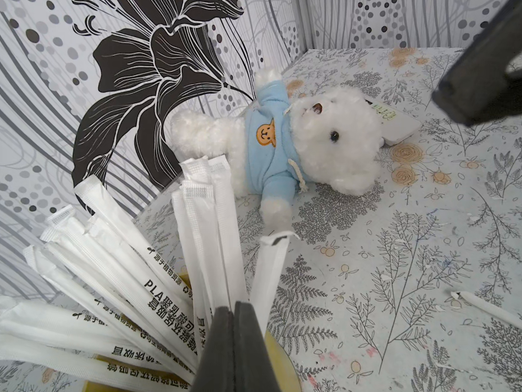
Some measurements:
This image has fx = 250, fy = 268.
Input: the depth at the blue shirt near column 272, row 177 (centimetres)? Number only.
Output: 35.0
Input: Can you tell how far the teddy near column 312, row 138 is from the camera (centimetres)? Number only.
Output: 31.6
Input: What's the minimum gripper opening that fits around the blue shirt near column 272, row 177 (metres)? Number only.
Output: 0.062
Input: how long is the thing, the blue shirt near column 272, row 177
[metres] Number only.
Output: 0.162
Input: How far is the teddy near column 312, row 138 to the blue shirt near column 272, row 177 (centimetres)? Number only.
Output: 7.2
